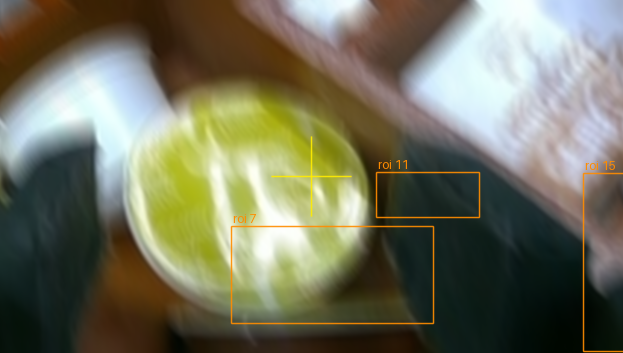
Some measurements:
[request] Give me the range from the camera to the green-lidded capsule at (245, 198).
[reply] 0.140 m
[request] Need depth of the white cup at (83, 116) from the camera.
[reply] 0.141 m
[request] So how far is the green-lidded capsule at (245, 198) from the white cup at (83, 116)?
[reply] 0.042 m
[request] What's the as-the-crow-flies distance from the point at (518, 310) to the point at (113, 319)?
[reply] 0.082 m
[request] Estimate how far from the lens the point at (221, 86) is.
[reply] 0.185 m
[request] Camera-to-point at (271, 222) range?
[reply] 0.139 m
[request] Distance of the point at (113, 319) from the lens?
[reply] 0.124 m
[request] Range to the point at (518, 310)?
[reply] 0.071 m
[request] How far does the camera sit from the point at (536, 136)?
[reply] 0.146 m
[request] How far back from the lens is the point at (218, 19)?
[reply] 0.159 m
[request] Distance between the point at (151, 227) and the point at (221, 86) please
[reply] 0.063 m
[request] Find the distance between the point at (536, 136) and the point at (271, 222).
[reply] 0.059 m
